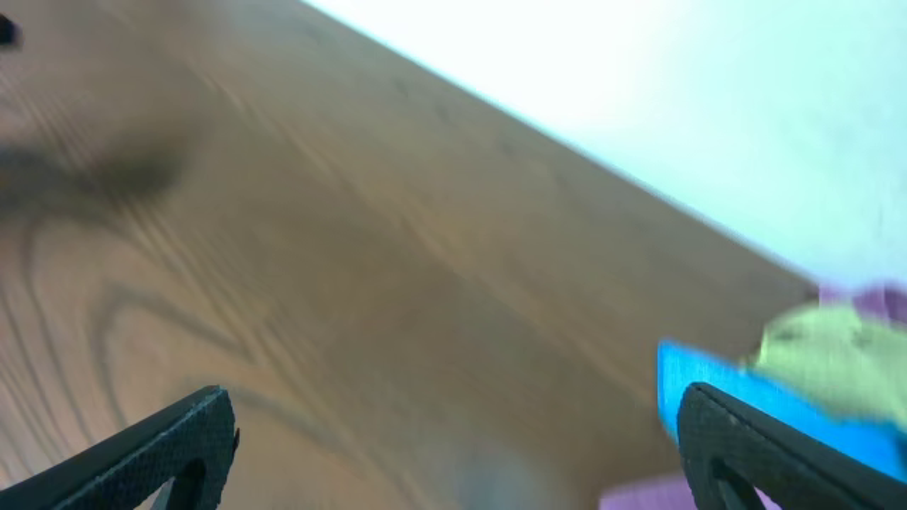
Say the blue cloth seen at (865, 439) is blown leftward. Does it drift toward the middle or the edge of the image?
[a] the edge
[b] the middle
b
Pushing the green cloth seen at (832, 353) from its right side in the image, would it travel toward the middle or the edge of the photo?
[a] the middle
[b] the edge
a
